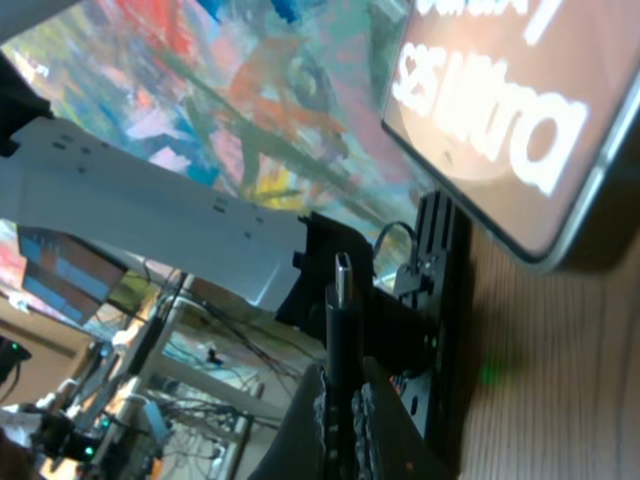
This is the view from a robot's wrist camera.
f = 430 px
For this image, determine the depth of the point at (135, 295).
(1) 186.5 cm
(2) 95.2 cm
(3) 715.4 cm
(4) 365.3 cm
1
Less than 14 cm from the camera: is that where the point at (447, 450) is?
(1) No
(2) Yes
1
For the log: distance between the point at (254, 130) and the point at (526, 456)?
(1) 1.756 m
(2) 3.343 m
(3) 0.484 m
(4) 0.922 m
4
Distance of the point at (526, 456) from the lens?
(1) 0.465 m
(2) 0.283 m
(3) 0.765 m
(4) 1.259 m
2
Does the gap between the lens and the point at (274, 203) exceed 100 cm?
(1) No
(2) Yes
2
